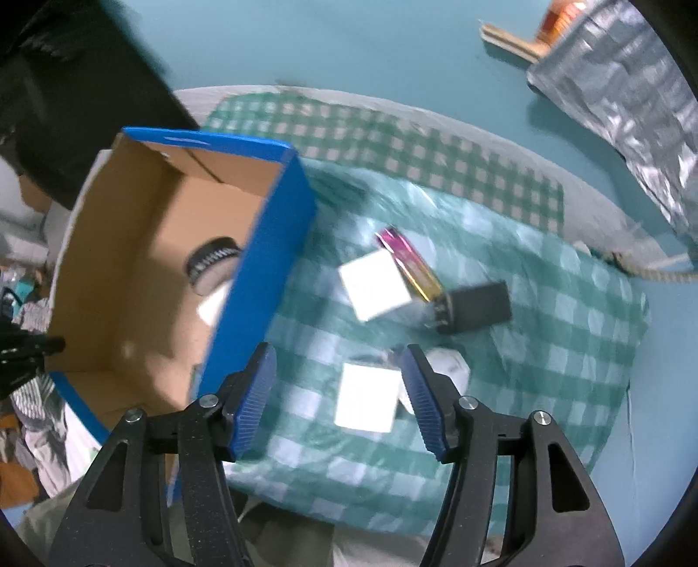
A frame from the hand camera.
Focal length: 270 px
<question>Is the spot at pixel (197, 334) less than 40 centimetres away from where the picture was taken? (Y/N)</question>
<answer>Y.</answer>
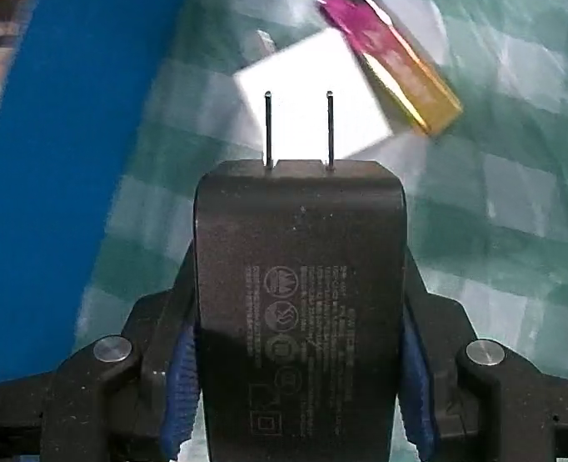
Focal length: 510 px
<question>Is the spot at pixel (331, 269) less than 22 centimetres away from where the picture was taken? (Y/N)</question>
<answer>Y.</answer>
